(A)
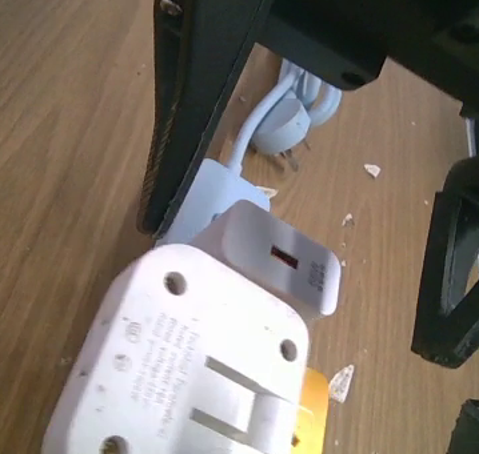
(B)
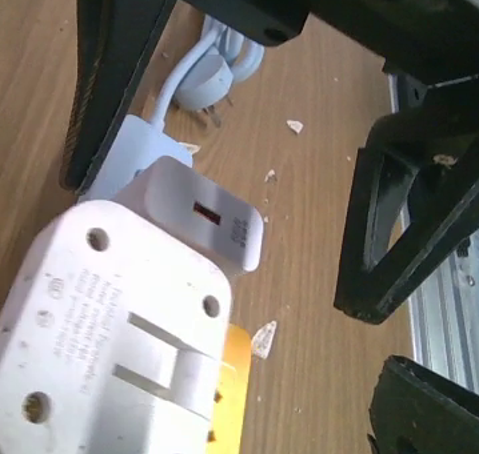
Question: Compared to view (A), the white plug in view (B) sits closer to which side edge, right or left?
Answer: left

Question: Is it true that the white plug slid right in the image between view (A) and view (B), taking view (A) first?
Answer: no

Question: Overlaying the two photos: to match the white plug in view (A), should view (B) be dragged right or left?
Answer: right

